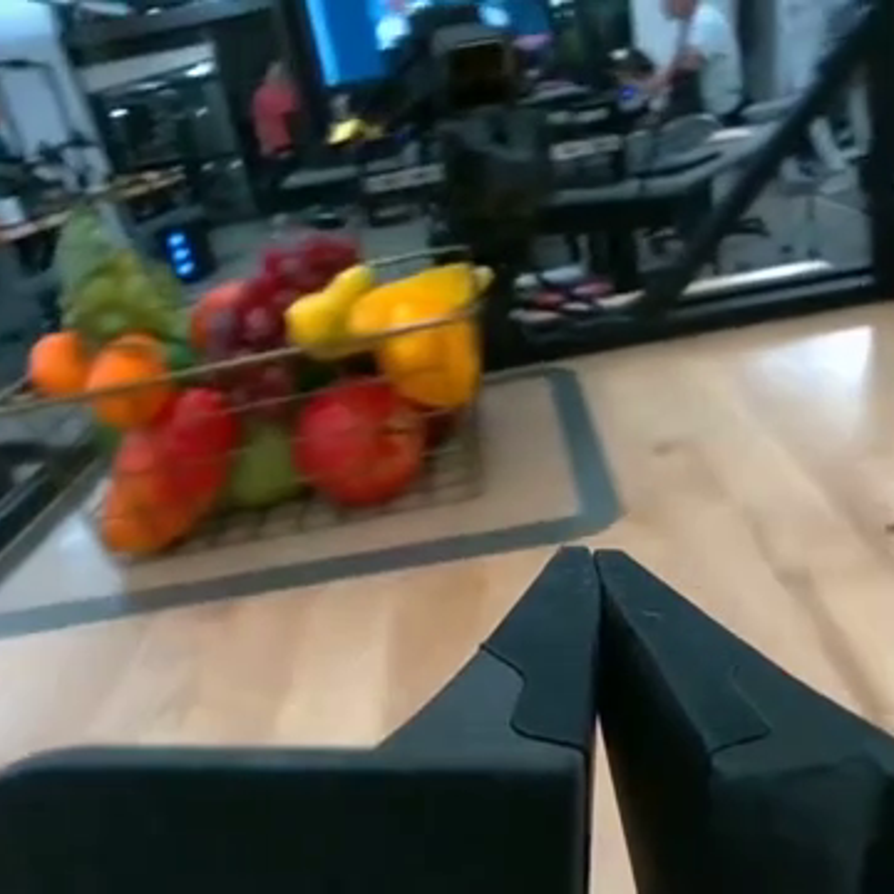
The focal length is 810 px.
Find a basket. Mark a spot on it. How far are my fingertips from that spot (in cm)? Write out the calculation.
Where the fingertips would meet: pixel (584, 595), depth ≈ 11.0 cm
Basket: pixel (296, 445), depth ≈ 49.6 cm
Ahead = object depth − fingertip depth = 49.6 − 11.0 = 38.6 cm
Right of the fingertips ≈ -14.2 cm
Down from the fingertips ≈ -2.5 cm
Straight-line distance = √(ahead² + right² + down²) = √(38.6² + (-14.2)² + (-2.5)²) = 41.2 cm
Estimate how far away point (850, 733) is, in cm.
6.0
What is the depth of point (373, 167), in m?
0.511
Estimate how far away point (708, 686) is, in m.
0.068
